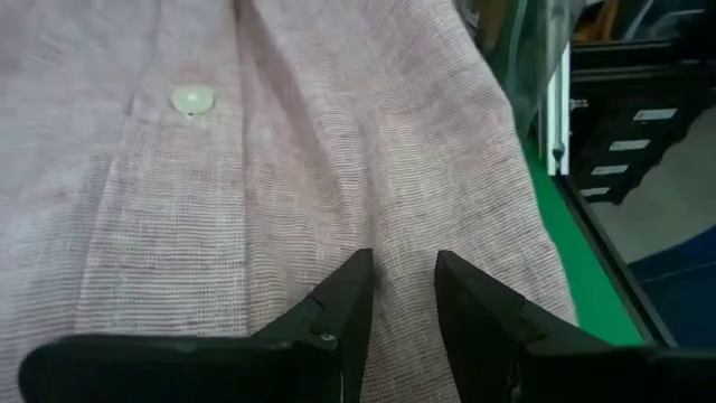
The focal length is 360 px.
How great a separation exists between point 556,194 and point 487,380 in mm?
266

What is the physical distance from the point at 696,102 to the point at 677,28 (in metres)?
0.099

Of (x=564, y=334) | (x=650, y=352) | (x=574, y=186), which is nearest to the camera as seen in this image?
(x=650, y=352)

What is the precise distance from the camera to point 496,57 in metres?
0.292

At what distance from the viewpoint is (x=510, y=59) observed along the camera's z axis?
29.5cm

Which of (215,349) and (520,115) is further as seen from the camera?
(520,115)

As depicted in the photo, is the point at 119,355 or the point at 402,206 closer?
the point at 119,355

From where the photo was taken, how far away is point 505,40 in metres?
0.279

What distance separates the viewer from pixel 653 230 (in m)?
1.182

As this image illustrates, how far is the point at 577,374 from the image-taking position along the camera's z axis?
0.044 m

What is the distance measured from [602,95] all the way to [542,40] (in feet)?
0.452

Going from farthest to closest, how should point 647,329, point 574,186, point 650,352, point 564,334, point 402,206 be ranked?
1. point 574,186
2. point 647,329
3. point 402,206
4. point 564,334
5. point 650,352

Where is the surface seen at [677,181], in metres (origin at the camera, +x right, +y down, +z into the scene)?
(1.163, -0.085, 1.315)

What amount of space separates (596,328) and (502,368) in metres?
0.212

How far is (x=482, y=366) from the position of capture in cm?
7.1

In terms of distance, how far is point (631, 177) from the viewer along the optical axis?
1.541 ft

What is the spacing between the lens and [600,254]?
0.853ft

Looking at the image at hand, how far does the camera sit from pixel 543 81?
0.296 m

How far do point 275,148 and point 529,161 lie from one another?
24.7 cm

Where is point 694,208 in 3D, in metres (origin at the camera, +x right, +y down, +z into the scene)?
(1.150, 0.013, 1.236)

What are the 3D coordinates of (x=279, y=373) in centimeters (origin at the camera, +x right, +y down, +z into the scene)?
(-0.8, 1.7, 3.6)

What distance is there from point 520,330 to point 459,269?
3.0cm
